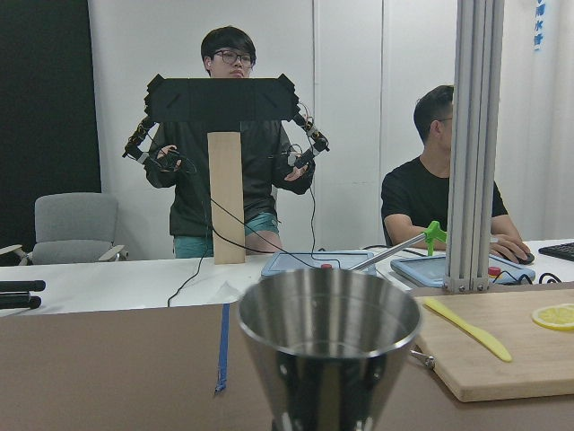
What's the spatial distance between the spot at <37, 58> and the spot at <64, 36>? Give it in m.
0.18 m.

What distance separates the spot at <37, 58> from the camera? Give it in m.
2.13 m.

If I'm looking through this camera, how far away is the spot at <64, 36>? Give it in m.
2.15 m.

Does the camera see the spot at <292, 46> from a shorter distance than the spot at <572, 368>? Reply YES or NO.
NO.

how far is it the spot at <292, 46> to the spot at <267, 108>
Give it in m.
1.42 m.

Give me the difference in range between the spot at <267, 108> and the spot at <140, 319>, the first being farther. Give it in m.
0.60 m.

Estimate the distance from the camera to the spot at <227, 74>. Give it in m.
1.41 m.

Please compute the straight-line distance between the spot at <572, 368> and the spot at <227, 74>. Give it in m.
1.27 m.

